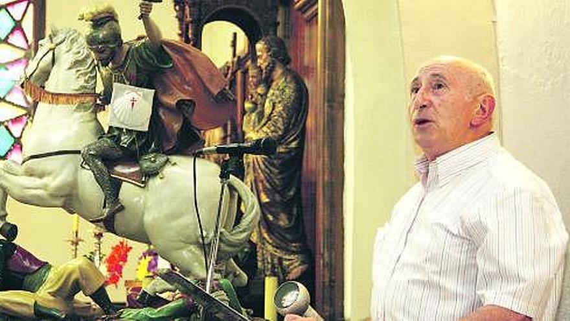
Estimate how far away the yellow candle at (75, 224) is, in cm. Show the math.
Opposite edges: (76, 214), (75, 232)
Actual span across the line of sight ≈ 13.2 cm
Span in the image = √((76 − 75)² + (232 − 214)²) = 18 px
Focal length ≈ 1010 px
Depth = focal length × actual span ÷ span in the image = 1010 × 13.2 ÷ 18 = 740.7 cm
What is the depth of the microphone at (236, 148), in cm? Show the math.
Opposite edges: (196, 151), (276, 150)
Actual span across the line of sight ≈ 26.8 cm
Span in the image = √((276 − 196)² + (151 − 150)²) = 80 px
Depth = focal length × actual span ÷ span in the image = 1010 × 26.8 ÷ 80 = 338.4 cm
